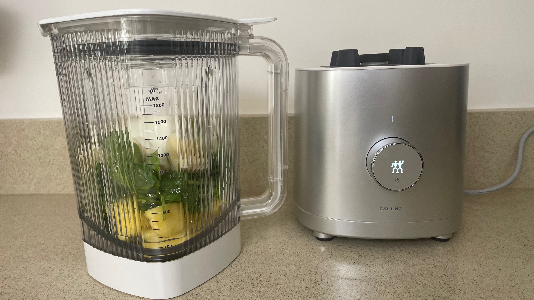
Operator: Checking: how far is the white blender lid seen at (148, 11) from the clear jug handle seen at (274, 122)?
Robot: 191 mm
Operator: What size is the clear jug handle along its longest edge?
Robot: 196 mm
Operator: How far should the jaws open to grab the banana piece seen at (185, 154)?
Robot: 34 mm
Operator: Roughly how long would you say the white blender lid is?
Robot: 200 mm
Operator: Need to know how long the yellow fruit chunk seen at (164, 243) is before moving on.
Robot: 50 mm
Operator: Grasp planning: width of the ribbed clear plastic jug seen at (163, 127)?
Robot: 203 mm
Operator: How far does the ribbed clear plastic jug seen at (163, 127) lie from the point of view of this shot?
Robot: 409 mm
